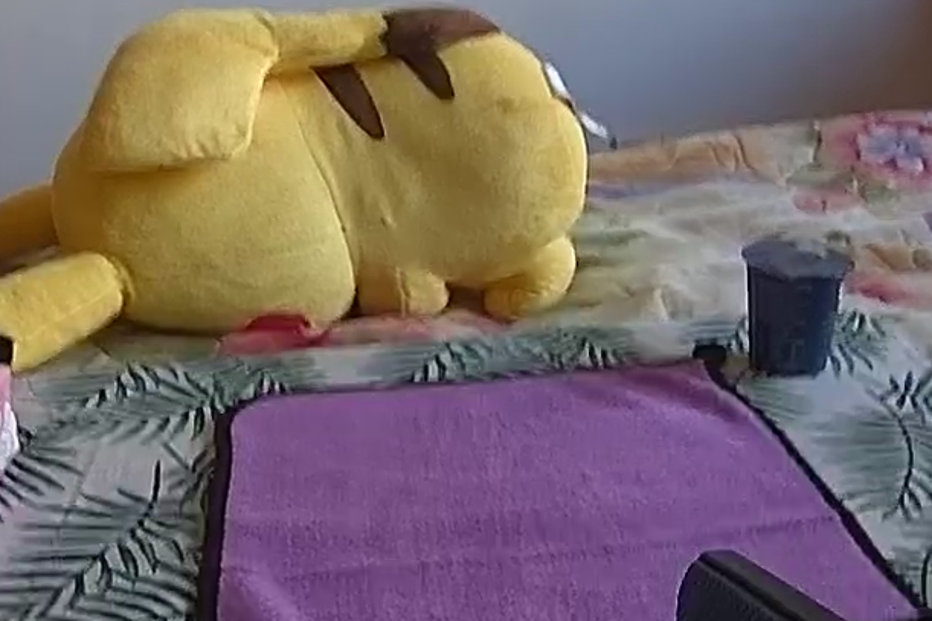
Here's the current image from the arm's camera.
Query: The left gripper takes the yellow plush toy and the right gripper takes the dark blue cup, both held across their width. Which gripper is opened further, left arm or right arm?
Result: left arm
Query: Suppose two copies of the dark blue cup slid sideways at the same speed in opposite directions. Which way, right or left, is the one that exits the photo first going?
Result: right
Query: In a mirror-image copy of this picture, where would the yellow plush toy be relative to the dark blue cup: left or right?
Result: right
Query: Which word should not go in the gap of 'in real life, the dark blue cup is ___ than the yellow plush toy', bigger or smaller?
Result: bigger
Query: Compared with the dark blue cup, does the yellow plush toy have more room between it and the photo's top edge?
Result: no
